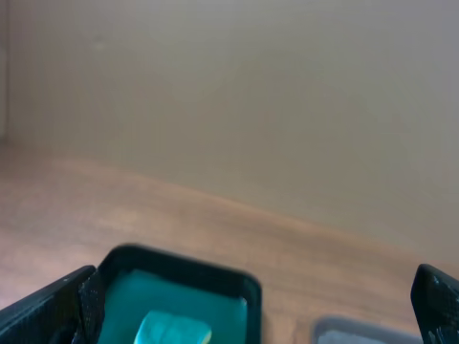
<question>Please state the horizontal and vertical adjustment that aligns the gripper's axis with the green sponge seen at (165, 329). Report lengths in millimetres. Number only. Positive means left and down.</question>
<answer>(+88, +191)</answer>
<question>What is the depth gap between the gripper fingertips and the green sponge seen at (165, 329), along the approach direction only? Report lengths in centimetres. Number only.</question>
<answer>12.7</answer>
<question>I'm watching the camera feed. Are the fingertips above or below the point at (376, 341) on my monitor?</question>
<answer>above</answer>
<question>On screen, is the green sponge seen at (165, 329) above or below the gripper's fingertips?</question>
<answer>below</answer>
